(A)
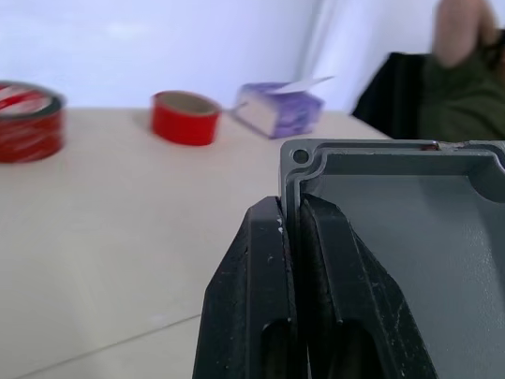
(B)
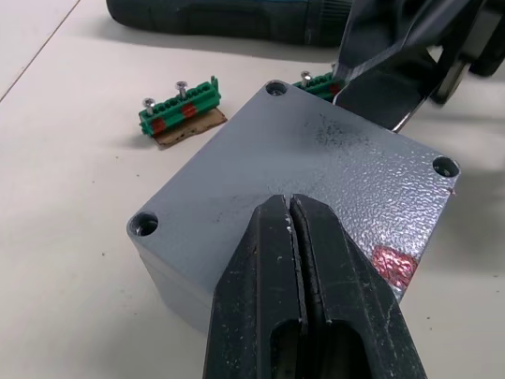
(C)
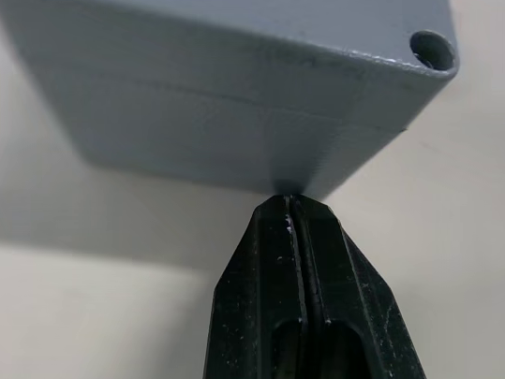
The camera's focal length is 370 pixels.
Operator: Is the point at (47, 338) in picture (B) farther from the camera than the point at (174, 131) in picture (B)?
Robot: no
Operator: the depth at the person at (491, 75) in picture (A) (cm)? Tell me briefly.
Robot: Close to 88.2 cm.
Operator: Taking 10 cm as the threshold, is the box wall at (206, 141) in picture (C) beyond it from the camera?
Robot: no
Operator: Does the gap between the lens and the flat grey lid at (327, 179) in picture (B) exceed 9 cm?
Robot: yes
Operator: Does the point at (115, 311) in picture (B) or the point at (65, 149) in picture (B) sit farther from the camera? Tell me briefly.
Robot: My answer is the point at (65, 149) in picture (B).
